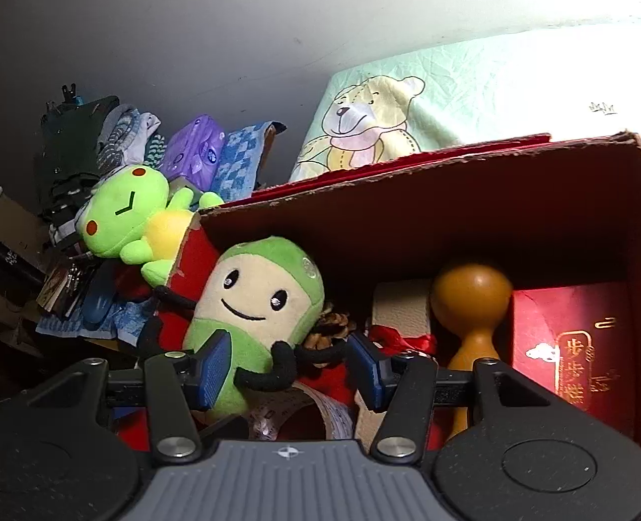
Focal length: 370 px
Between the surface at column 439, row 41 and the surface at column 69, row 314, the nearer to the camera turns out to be the surface at column 439, row 41.
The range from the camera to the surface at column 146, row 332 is 20.4 cm.
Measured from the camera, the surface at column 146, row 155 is 64.7 cm away.
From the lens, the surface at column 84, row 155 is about 53.4 cm away.
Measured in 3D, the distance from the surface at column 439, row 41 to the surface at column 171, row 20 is 45.6 cm.
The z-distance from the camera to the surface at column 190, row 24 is 53.3 cm.
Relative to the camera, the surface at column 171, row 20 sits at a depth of 52.8 cm.
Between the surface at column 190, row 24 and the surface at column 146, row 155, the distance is 26.3 cm.
